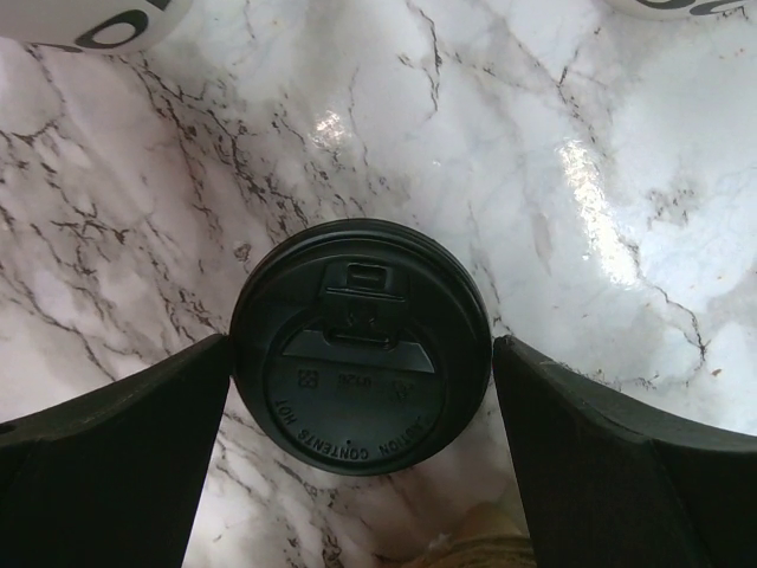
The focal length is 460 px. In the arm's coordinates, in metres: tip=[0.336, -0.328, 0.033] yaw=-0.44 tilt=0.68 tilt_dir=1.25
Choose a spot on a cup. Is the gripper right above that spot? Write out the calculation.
Cup: at (103, 26)
Going straight down, the gripper lands at: (361, 348)
Error right in the image ≈ -0.062 m
Error up in the image ≈ 0.090 m
Image right, in the arm's axes = (cos(yaw), sin(yaw)) = (cos(-0.44), sin(-0.44)) = (0.905, -0.426)
Image up, in the arm's axes = (-sin(yaw), cos(yaw)) = (0.426, 0.905)
Move = error right × image right + error up × image up = -0.062 × (0.905, -0.426) + 0.090 × (0.426, 0.905) = (-0.018, 0.108) m
New position = tip + move = (0.336, -0.328) + (-0.018, 0.108) = (0.318, -0.220) m
Length of the move = √((-0.018)² + 0.108²) = 0.109 m
Lined up (within 0.02 m)? 0.109 ≥ 0.02, so no
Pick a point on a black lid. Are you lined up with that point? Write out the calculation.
Black lid: at (361, 336)
Going straight down, the gripper lands at: (361, 348)
Error right in the image ≈ 0.000 m
Error up in the image ≈ 0.004 m
Image right, in the arm's axes = (cos(yaw), sin(yaw)) = (cos(-0.44), sin(-0.44)) = (0.905, -0.426)
Image up, in the arm's axes = (-sin(yaw), cos(yaw)) = (0.426, 0.905)
Move = error right × image right + error up × image up = 0.000 × (0.905, -0.426) + 0.004 × (0.426, 0.905) = (0.002, 0.004) m
New position = tip + move = (0.336, -0.328) + (0.002, 0.004) = (0.338, -0.324) m
Length of the move = √(0.002² + 0.004²) = 0.004 m
Lined up (within 0.02 m)? 0.004 < 0.02, so yes
